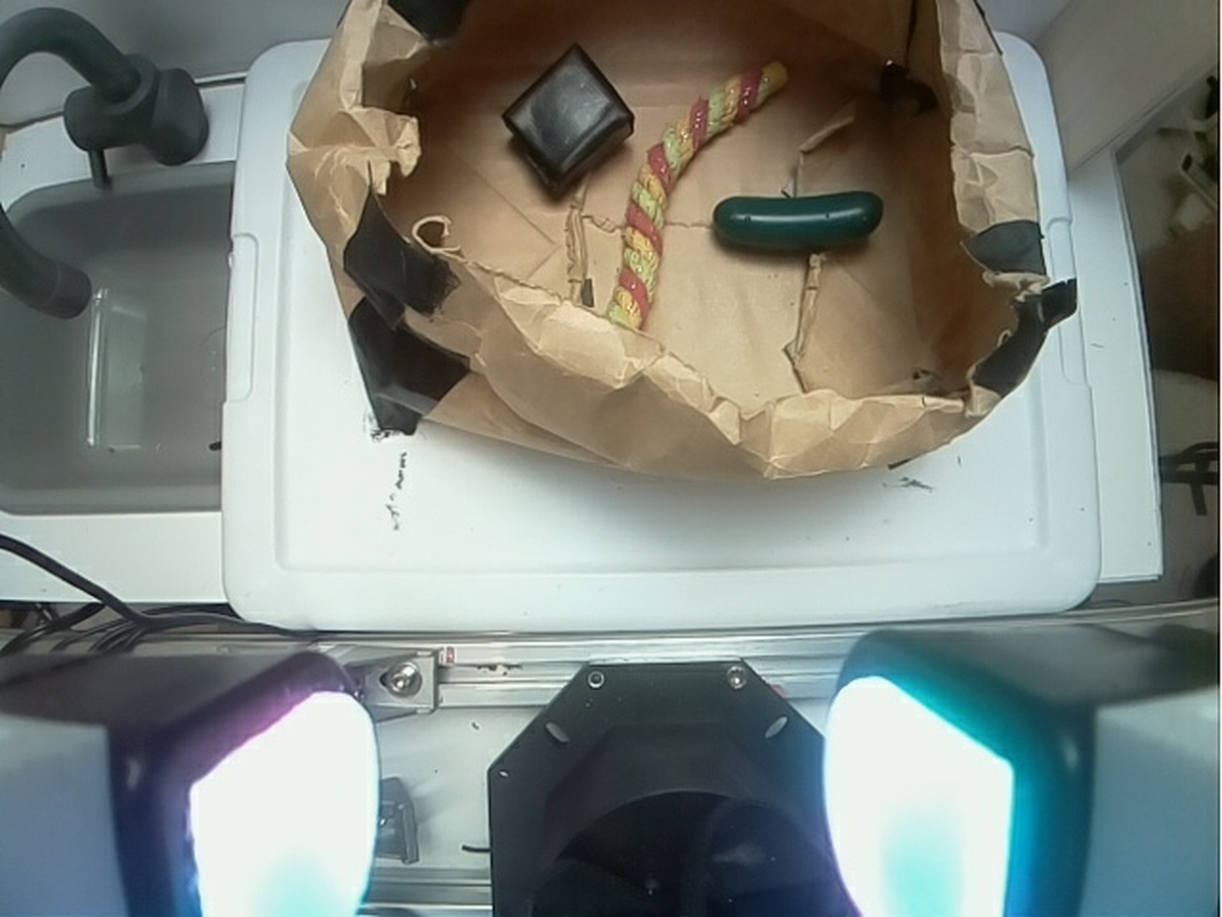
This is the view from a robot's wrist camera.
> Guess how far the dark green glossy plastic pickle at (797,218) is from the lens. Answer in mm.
about 279 millimeters
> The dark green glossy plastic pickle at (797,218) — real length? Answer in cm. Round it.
about 8 centimeters
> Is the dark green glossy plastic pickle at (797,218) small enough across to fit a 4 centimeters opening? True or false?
true
